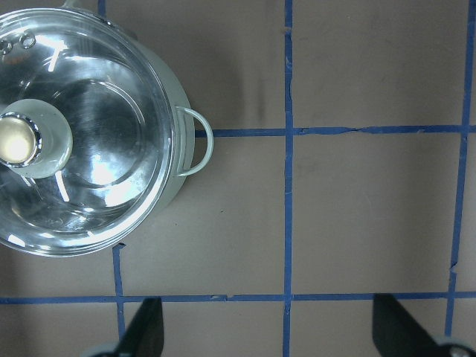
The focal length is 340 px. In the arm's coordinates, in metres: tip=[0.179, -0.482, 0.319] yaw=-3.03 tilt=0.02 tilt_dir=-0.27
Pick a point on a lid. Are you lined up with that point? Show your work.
Lid: pixel (67, 59)
Where the gripper would land: (254, 200)
Offset right in the picture: about -0.204 m
Offset up in the picture: about 0.173 m
Picture right, in the arm's axes = (cos(yaw), sin(yaw)) = (cos(-3.03), sin(-3.03)) = (-0.994, -0.111)
Picture up, in the arm's axes = (-sin(yaw), cos(yaw)) = (0.111, -0.994)
Move = offset right * picture right + offset up * picture up = -0.204 * (-0.994, -0.111) + 0.173 * (0.111, -0.994) = (0.222, -0.149) m
Target = tip + move = (0.179, -0.482) + (0.222, -0.149) = (0.401, -0.631) m
Length of the move = sqrt(0.222^2 + (-0.149)^2) = 0.267 m
Lined up (within 0.02 m)? 0.267 >= 0.02, so no
